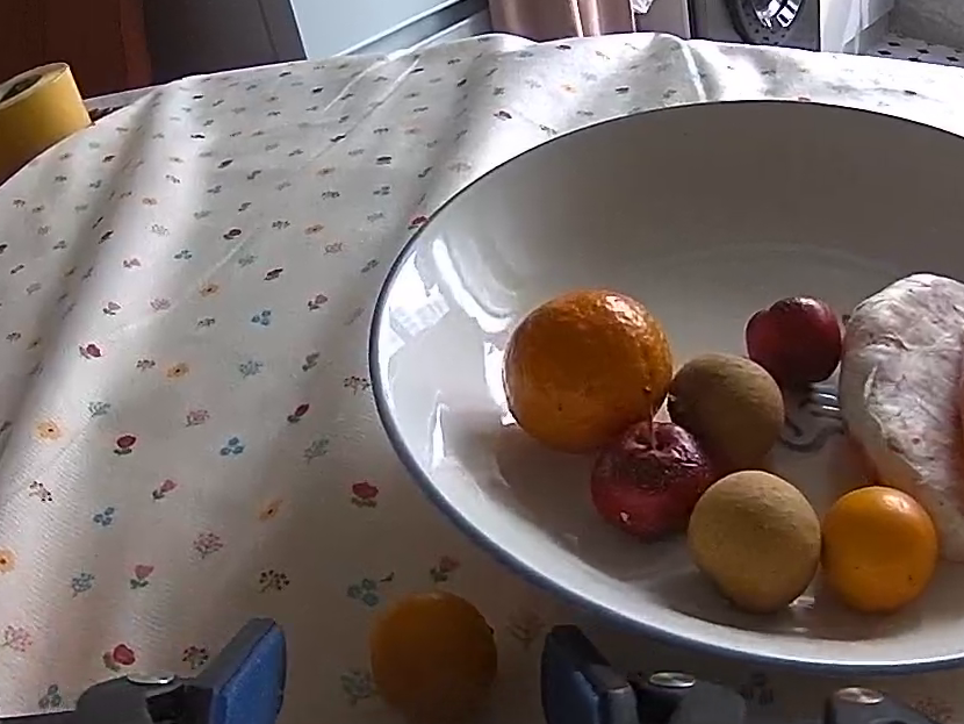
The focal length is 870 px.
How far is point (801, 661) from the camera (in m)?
0.12
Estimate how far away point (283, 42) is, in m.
0.93
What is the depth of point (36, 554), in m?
0.22
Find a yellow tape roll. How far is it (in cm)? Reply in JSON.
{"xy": [9, 123], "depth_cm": 44.8}
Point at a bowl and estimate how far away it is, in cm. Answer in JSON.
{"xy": [725, 208], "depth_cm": 25.0}
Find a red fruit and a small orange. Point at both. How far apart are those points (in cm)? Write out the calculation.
Red fruit: at (654, 470), depth ≈ 17.3 cm
Small orange: at (590, 360), depth ≈ 18.3 cm
Offset across the image ≈ 2.6 cm
Depth offset = 18.3 - 17.3 = 1.0 cm
Total distance = √(offset across the image² + depth offset²) = √(2.6² + 1.0²) = 2.8 cm
